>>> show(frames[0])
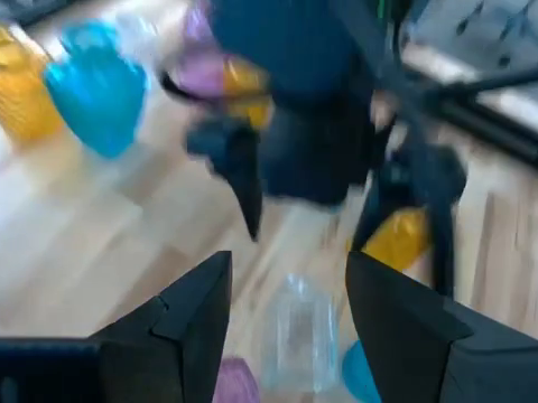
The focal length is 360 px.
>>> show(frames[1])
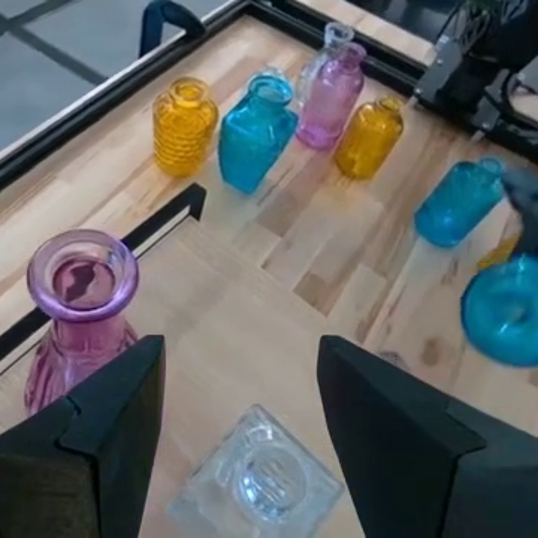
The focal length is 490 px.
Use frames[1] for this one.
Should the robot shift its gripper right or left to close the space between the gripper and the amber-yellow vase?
Left.

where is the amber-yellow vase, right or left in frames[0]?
Left.

